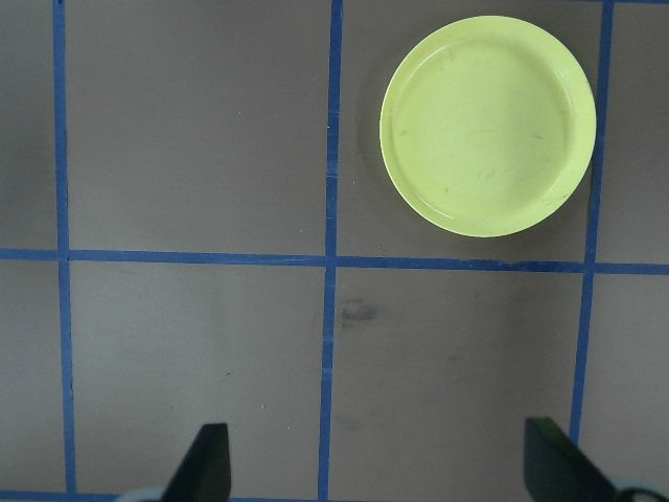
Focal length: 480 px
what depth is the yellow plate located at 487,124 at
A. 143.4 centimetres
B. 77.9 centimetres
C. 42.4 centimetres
C.

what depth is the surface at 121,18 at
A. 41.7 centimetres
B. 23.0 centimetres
A.

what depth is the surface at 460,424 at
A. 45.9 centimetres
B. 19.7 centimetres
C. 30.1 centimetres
A.

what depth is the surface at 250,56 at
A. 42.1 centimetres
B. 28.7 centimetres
A.

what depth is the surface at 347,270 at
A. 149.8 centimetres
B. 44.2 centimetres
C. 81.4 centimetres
B.

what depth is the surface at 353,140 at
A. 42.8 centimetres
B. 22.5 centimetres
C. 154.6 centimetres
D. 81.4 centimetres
A.

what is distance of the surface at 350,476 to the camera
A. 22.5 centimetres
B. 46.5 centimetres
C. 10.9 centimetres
B.

